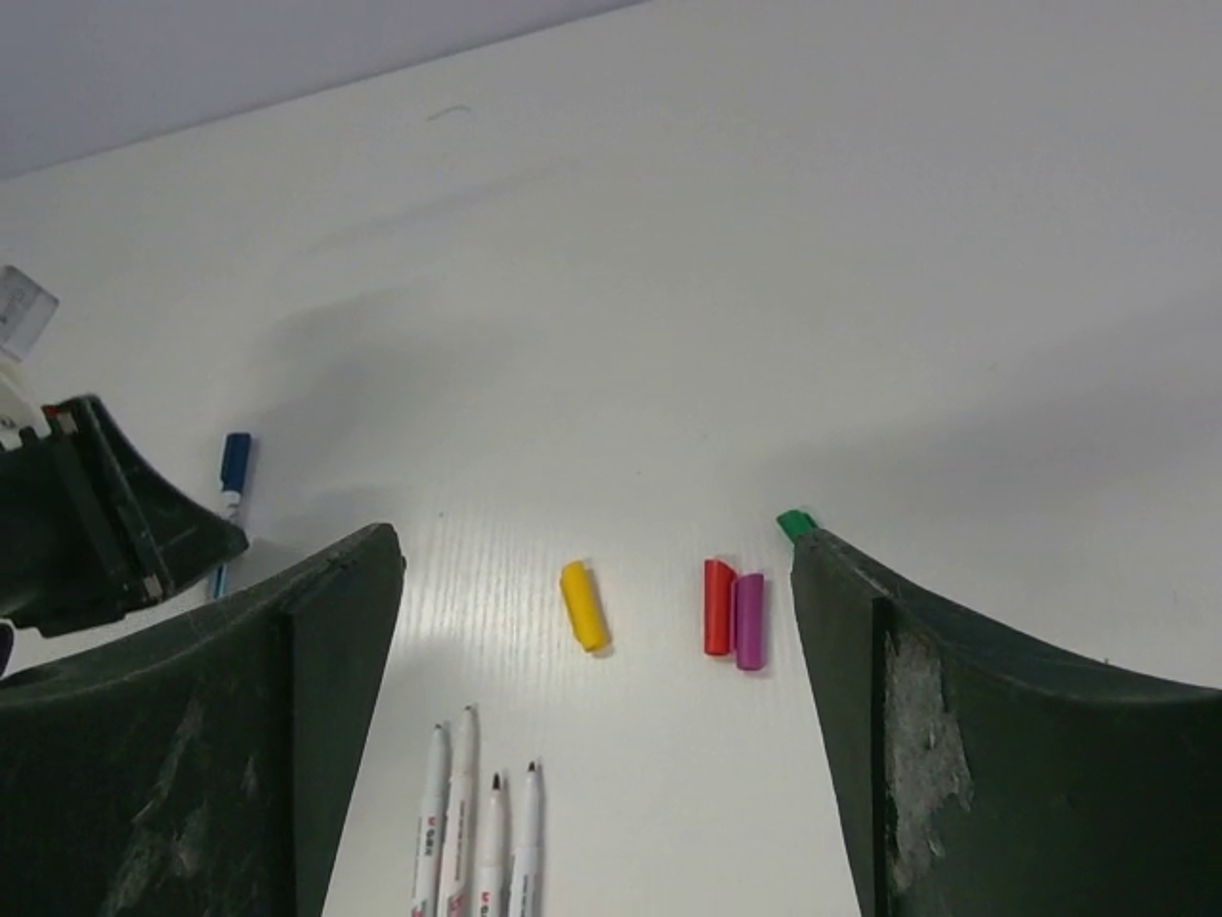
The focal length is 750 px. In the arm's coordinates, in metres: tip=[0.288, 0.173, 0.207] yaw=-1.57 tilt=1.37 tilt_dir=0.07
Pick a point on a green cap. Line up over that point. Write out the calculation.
Green cap: pixel (791, 516)
Where the gripper would land: (757, 699)
Offset right in the image ≈ 0.022 m
Offset up in the image ≈ 0.077 m
Image right, in the arm's axes = (cos(yaw), sin(yaw)) = (cos(-1.57), sin(-1.57)) = (0.001, -1.000)
Image up, in the arm's axes = (-sin(yaw), cos(yaw)) = (1.000, 0.001)
Move = offset right * image right + offset up * image up = 0.022 * (0.001, -1.000) + 0.077 * (1.000, 0.001) = (0.077, -0.022) m
New position = tip + move = (0.288, 0.173) + (0.077, -0.022) = (0.365, 0.151) m
Distance to move = sqrt(0.077^2 + (-0.022)^2) = 0.080 m
Lined up before moving (within 0.02 m)? 0.080 >= 0.02, so no
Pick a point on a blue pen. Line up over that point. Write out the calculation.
Blue pen: pixel (235, 459)
Where the gripper would land: (757, 699)
Offset right in the image ≈ -0.296 m
Offset up in the image ≈ 0.147 m
Image right, in the arm's axes = (cos(yaw), sin(yaw)) = (cos(-1.57), sin(-1.57)) = (0.001, -1.000)
Image up, in the arm's axes = (-sin(yaw), cos(yaw)) = (1.000, 0.001)
Move = offset right * image right + offset up * image up = -0.296 * (0.001, -1.000) + 0.147 * (1.000, 0.001) = (0.147, 0.296) m
New position = tip + move = (0.288, 0.173) + (0.147, 0.296) = (0.435, 0.469) m
Distance to move = sqrt(0.147^2 + 0.296^2) = 0.330 m
Lined up before moving (within 0.02 m)? 0.330 >= 0.02, so no
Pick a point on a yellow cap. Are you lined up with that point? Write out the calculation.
Yellow cap: pixel (587, 621)
Where the gripper would land: (757, 699)
Offset right in the image ≈ -0.074 m
Offset up in the image ≈ 0.036 m
Image right, in the arm's axes = (cos(yaw), sin(yaw)) = (cos(-1.57), sin(-1.57)) = (0.001, -1.000)
Image up, in the arm's axes = (-sin(yaw), cos(yaw)) = (1.000, 0.001)
Move = offset right * image right + offset up * image up = -0.074 * (0.001, -1.000) + 0.036 * (1.000, 0.001) = (0.036, 0.074) m
New position = tip + move = (0.288, 0.173) + (0.036, 0.074) = (0.324, 0.247) m
Distance to move = sqrt(0.036^2 + 0.074^2) = 0.082 m
Lined up (within 0.02 m)? 0.082 >= 0.02, so no
